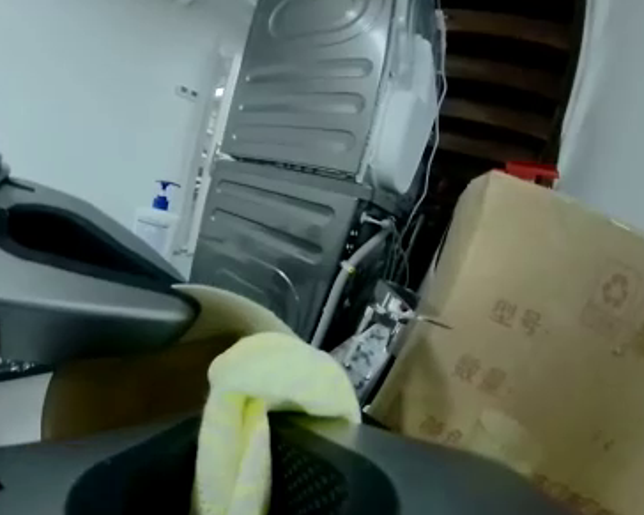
Question: Depth reading at the surface at x=43, y=64?
Answer: Approx. 34 inches

Question: which one closer to camera, the surface at x=303, y=112 or the surface at x=84, y=161?
Answer: The surface at x=303, y=112

Question: Report the depth value at the surface at x=34, y=55.
Answer: Approx. 31 inches

Question: The surface at x=379, y=368 vs the surface at x=365, y=298, which is nearer the lens?
Answer: The surface at x=379, y=368

Question: I'm checking: the surface at x=349, y=229 further than 10 inches from the camera? Reply YES or NO.
Answer: YES

Question: Measure the surface at x=379, y=368 to the surface at x=84, y=161, straight line.
Answer: Approx. 84 inches

Question: How far is it from the surface at x=34, y=55 over to the surface at x=365, y=298?
Answer: Approx. 89 inches

